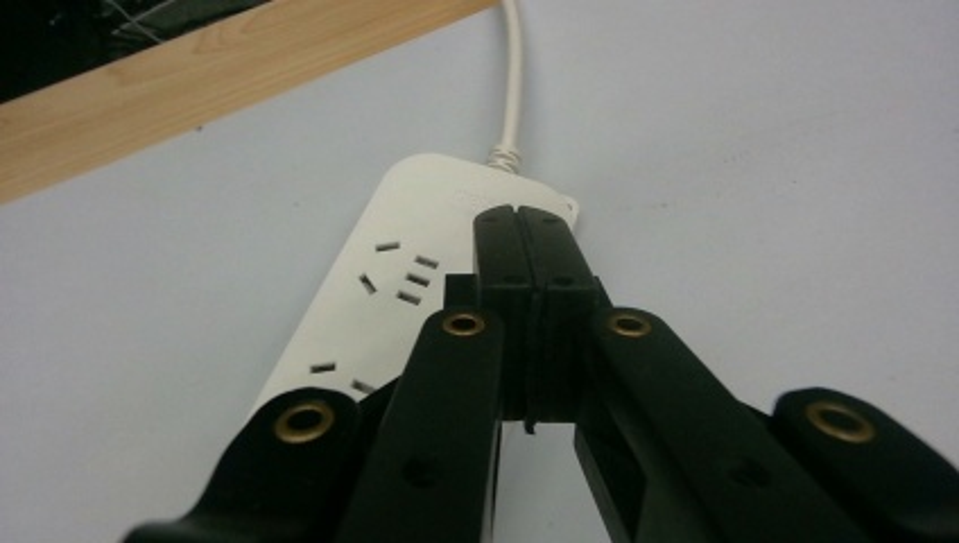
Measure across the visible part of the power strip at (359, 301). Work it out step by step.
True size ≈ 10.2 cm
Edges: (267, 380), (508, 174)
Size in pixels = √((508 - 267)² + (380 - 174)²) = 317 px
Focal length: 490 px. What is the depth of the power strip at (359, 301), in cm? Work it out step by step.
Depth = focal length × true size / size in pixels = 490 × 10.2 / 317 = 15.8 cm
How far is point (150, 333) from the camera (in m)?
0.193
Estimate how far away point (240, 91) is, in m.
0.266
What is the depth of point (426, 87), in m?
0.232
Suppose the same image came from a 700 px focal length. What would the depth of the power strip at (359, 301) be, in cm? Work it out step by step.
Depth = focal length × true size / size in pixels = 700 × 10.2 / 317 = 22.5 cm
